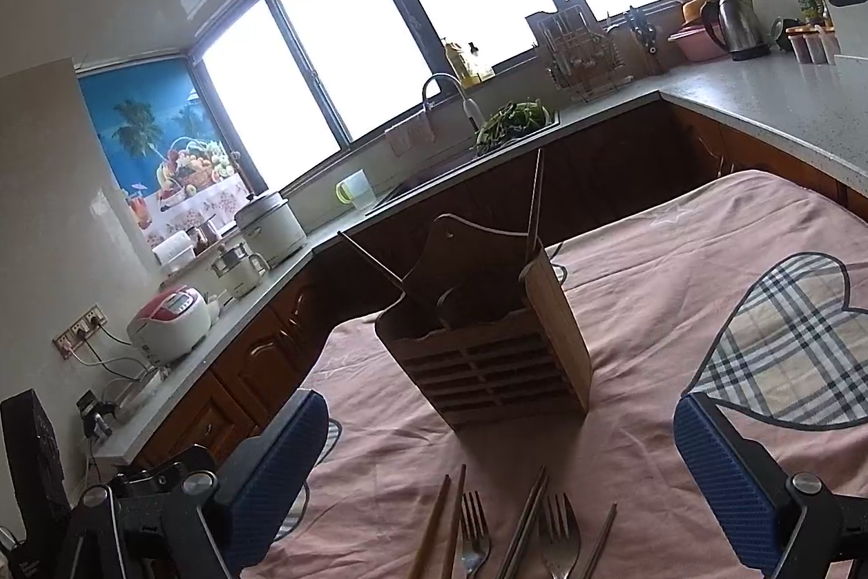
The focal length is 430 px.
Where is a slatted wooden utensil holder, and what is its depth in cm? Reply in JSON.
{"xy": [483, 331], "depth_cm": 32.1}
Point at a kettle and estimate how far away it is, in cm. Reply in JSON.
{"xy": [744, 38], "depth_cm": 105.7}
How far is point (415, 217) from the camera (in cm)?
148.9
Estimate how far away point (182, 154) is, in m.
1.784
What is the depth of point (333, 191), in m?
2.089
